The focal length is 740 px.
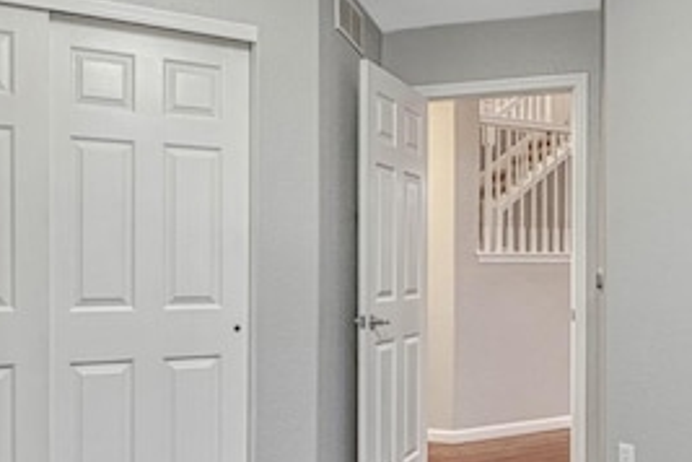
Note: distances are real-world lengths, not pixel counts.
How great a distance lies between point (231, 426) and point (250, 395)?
0.44 feet

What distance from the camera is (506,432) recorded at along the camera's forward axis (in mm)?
5080

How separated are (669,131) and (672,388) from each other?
0.91 m

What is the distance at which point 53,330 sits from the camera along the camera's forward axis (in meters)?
2.41

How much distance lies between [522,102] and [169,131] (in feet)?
11.4

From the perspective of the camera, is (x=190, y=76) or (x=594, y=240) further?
(x=594, y=240)

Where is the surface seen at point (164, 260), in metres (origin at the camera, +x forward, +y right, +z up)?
(2.63, -0.65, -0.11)

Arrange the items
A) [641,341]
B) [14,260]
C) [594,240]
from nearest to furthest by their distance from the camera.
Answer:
1. [14,260]
2. [641,341]
3. [594,240]

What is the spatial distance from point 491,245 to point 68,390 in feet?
11.3

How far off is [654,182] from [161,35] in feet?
6.06

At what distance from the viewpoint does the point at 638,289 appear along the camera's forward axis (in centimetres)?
283

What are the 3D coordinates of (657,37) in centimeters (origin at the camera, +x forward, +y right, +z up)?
(284, 112, 68)

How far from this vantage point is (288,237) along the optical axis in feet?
9.24

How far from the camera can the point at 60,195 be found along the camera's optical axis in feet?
8.08

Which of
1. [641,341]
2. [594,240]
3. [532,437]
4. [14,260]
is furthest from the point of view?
[532,437]

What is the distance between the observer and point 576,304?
3.59 metres

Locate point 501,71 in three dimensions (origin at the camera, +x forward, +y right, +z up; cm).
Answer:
(380, 75, 76)

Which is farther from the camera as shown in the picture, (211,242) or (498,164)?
(498,164)

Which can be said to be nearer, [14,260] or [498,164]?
[14,260]

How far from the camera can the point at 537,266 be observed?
5434 mm

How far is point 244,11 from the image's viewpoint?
2.79 meters

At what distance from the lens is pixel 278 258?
2787 mm

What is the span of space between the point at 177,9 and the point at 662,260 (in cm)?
194
